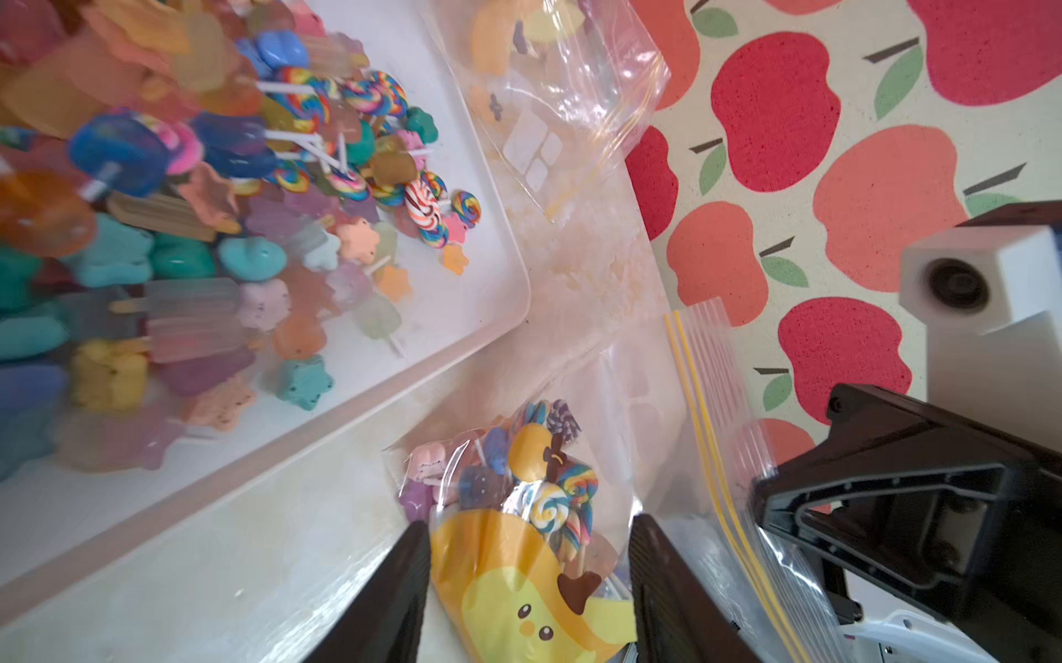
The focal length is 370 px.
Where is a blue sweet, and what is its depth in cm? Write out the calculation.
Pixel: (252, 258)
Edge pixels: (252, 237), (252, 280)
Size in the image = 280 - 237 = 43 px
True size ~ 1.7 cm
Depth = focal length * true size / size in the image = 370 * 1.7 / 43 = 14.6 cm
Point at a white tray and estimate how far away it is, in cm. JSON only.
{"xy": [83, 521], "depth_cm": 12.2}
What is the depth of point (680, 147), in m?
0.576
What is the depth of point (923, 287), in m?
0.138
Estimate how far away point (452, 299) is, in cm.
25.5
